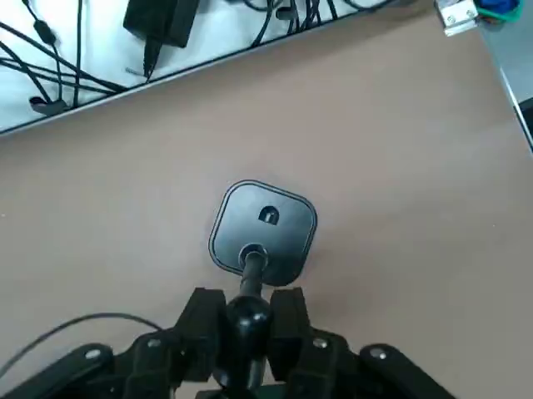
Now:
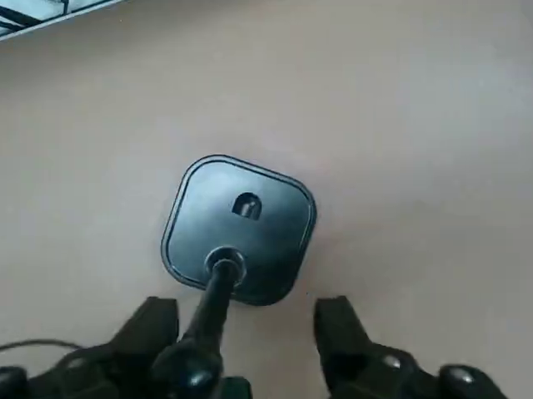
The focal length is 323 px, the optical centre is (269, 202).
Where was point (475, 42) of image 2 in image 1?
[427, 100]
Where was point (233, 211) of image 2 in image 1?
[259, 218]
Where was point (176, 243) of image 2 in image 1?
[219, 241]
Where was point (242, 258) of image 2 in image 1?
[265, 251]
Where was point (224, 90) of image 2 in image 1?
[252, 135]
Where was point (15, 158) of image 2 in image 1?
[108, 182]
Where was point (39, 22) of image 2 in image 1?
[127, 88]
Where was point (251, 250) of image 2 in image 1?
[271, 246]
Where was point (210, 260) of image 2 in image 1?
[243, 253]
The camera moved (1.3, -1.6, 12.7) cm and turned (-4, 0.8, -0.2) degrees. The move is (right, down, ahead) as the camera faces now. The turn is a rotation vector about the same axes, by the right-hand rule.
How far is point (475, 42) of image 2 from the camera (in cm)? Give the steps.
Match in image 1: (427, 100)
Lens distortion: small
Corrected for the turn = (427, 100) rotated by (4, -0.8, 0.2) degrees = (426, 76)
Shift in x = 426 - 475 = -49 px
Pixels from centre = 426 - 269 = 157 px
Depth = (focal length × move right - pixels from centre × move ahead) / shift = (323 × 1.3 - 157 × 12.7) / (-49) = (419.9 - 1993.9) / (-49) = -1574 / (-49) = 32.1 cm
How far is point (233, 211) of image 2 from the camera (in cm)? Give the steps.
Match in image 1: (259, 218)
Lens distortion: small
Corrected for the turn = (259, 218) rotated by (4, -0.8, 0.2) degrees = (254, 195)
Shift in x = 254 - 233 = 21 px
Pixels from centre = 254 - 269 = -15 px
Depth = (focal length × move right - pixels from centre × move ahead) / shift = (323 × 1.3 - (-15) × 12.7) / 21 = (419.9 - (-190.5)) / 21 = 610.4 / 21 = 29.1 cm
